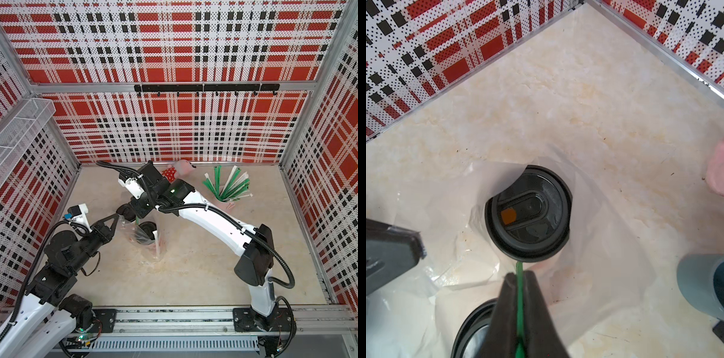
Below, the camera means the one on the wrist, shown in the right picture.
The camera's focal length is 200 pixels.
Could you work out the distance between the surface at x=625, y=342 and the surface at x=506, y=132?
15.2 inches

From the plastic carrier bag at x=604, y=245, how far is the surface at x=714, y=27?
17.5 inches

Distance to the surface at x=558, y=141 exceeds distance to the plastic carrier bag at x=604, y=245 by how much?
2.3 inches

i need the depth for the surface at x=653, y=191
15.1 inches

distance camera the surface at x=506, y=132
16.5 inches

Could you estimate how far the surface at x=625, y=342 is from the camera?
12.3 inches

